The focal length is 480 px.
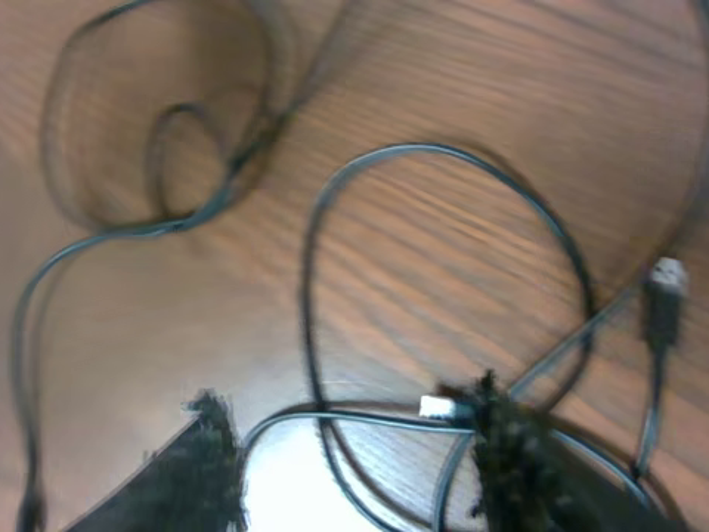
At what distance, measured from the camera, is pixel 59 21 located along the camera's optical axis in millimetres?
373

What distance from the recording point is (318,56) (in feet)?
0.983

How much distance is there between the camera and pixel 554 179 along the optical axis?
247mm

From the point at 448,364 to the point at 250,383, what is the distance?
113 millimetres

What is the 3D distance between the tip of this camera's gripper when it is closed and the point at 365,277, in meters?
0.173

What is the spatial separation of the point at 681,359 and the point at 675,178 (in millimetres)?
86

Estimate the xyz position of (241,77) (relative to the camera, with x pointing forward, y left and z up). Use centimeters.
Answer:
(31.4, 7.5, 12.5)

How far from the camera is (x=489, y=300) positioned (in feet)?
0.804

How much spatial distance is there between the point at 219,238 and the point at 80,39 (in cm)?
21.6

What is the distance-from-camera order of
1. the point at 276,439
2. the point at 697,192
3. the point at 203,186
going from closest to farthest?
the point at 697,192 < the point at 276,439 < the point at 203,186

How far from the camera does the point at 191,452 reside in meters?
0.073

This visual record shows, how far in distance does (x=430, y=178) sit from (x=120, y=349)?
22.1cm

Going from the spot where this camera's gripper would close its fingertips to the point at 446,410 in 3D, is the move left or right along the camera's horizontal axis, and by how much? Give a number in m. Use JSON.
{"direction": "right", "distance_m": 0.049}

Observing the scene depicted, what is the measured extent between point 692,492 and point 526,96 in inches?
7.94

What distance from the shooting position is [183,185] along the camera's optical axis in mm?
311

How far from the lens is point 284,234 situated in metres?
0.284

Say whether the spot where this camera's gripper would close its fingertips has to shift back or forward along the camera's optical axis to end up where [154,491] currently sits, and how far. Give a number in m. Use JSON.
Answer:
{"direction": "back", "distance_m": 0.032}

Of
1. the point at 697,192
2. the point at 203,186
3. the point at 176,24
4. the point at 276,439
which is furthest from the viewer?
the point at 176,24

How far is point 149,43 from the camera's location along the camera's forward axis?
13.47 inches

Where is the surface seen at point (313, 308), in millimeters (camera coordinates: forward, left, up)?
(271, 23, -24)

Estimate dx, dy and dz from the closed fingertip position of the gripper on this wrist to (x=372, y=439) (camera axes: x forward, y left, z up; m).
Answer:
(0.154, -0.012, -0.056)

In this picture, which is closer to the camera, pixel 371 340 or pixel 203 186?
pixel 371 340

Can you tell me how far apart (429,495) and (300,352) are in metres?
0.099

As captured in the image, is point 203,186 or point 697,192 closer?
point 697,192

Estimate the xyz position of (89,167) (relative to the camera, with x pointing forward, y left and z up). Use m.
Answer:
(0.337, 0.191, 0.071)

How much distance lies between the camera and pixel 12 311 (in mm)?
335

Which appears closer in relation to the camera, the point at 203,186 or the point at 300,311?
the point at 300,311
